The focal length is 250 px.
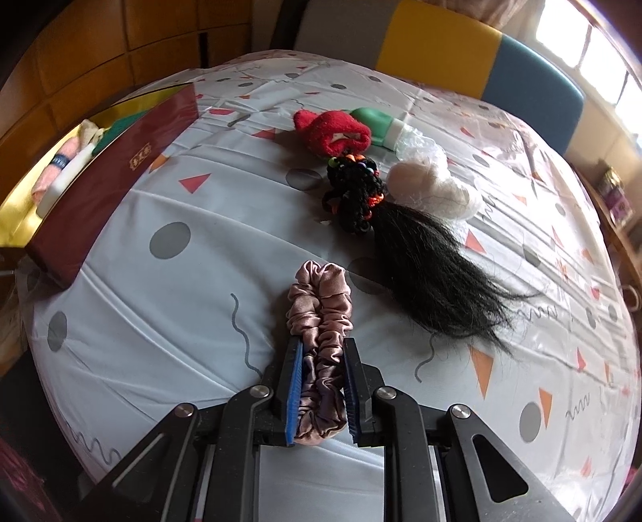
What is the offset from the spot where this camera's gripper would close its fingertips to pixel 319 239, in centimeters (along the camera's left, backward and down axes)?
(0.1, -2.9, -6.3)

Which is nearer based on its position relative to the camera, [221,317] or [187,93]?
[221,317]

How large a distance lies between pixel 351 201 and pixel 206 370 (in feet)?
0.42

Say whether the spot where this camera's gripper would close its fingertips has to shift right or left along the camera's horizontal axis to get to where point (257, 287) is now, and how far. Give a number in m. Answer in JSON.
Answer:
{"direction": "left", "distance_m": 0.036}

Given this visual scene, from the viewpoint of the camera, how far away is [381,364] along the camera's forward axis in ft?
0.41

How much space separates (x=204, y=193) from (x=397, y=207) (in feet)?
0.46

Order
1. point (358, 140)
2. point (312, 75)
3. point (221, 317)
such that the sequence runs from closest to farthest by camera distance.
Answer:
point (221, 317) → point (358, 140) → point (312, 75)

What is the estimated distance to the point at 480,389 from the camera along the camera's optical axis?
4.70 inches

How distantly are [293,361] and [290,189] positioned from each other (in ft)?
0.43

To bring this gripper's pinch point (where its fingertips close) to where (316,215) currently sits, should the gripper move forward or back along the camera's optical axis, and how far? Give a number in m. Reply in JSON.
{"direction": "forward", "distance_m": 0.040}

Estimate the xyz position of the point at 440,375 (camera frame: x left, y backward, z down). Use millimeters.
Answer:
(-70, -123, 55)

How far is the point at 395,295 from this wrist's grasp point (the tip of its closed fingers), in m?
0.05

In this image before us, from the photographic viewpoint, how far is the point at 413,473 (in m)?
0.04

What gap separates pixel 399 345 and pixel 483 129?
0.50 meters

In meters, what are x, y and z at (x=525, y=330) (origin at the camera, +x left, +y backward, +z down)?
(-0.166, -0.144, 0.040)

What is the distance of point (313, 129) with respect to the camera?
0.18 m

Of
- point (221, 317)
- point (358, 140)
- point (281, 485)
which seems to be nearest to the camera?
point (281, 485)

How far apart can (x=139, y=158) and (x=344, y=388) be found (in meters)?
0.25

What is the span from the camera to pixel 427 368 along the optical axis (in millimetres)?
125

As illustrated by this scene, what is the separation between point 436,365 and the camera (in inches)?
4.96

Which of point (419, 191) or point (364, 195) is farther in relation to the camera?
point (419, 191)

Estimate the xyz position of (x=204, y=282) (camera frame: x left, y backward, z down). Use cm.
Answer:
(6.7, -13.3, 0.1)

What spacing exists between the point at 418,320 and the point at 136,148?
0.879 ft

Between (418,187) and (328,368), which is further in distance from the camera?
(418,187)

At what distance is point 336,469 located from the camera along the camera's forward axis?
0.09 meters

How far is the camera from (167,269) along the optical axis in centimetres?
13.3

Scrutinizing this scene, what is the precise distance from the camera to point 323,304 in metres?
0.12
